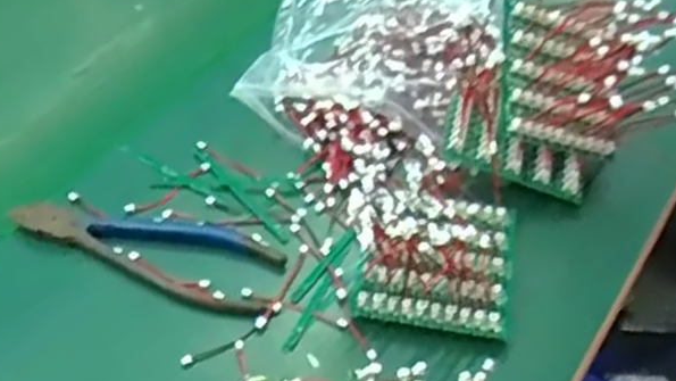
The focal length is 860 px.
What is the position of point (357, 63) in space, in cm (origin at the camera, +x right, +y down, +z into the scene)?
(1.2, -8.0, 54.5)

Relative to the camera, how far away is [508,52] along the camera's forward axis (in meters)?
0.50

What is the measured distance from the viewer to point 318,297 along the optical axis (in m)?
0.45

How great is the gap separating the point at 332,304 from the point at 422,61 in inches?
7.53

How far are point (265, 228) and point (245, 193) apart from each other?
0.03 metres

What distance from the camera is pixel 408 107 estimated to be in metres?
0.52

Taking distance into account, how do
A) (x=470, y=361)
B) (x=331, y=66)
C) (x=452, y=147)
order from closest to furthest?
(x=470, y=361)
(x=452, y=147)
(x=331, y=66)

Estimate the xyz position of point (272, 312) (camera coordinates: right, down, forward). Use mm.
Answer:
(-34, 62, 446)

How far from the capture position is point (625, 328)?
86.7 cm

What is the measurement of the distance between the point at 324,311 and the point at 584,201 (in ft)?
0.56

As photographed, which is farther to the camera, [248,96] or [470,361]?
[248,96]

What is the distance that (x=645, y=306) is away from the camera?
33.77 inches

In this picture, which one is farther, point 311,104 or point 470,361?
point 311,104

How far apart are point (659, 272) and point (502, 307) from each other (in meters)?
0.47

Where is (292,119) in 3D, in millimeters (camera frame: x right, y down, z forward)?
(-28, -43, 531)

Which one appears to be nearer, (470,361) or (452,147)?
(470,361)

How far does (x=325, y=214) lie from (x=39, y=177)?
0.17 m

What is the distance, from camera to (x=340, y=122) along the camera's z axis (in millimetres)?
513

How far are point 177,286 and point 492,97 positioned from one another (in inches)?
7.94

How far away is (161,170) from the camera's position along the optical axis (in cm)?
51.0

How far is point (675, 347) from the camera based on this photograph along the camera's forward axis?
862mm

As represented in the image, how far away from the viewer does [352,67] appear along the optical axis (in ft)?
1.78

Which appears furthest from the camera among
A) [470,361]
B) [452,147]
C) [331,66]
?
[331,66]
